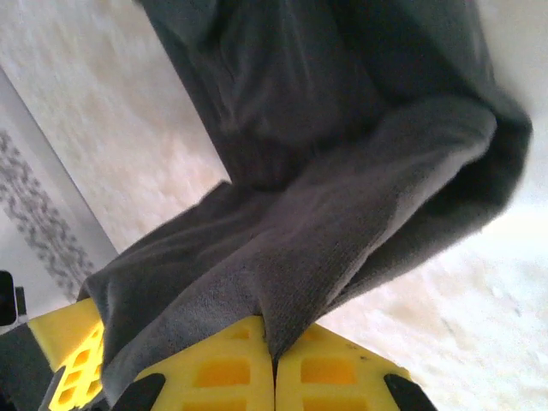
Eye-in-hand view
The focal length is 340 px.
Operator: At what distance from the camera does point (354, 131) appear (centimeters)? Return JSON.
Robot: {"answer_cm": 20.6}
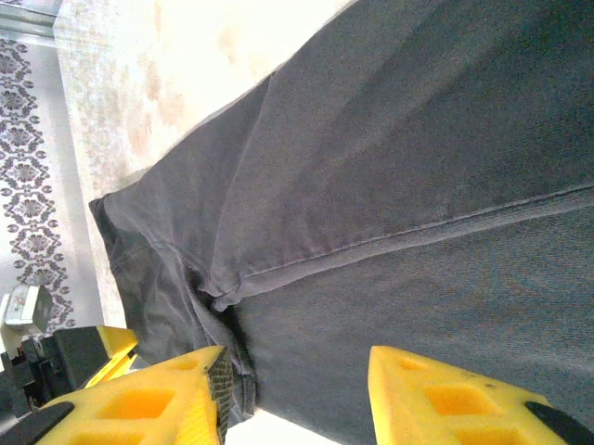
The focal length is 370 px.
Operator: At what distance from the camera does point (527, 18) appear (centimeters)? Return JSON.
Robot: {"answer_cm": 12.1}
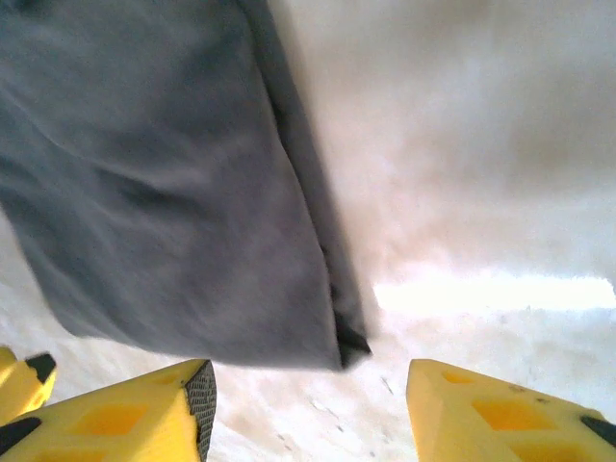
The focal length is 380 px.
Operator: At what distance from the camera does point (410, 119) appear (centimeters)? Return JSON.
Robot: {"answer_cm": 12.4}
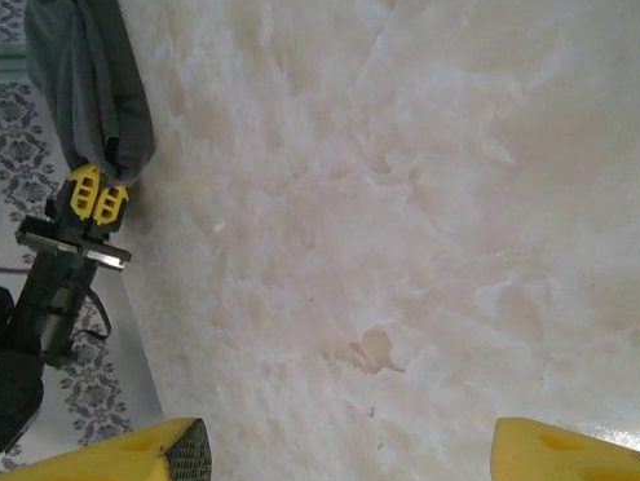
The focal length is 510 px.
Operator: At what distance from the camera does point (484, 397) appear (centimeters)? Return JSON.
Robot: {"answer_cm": 23.5}
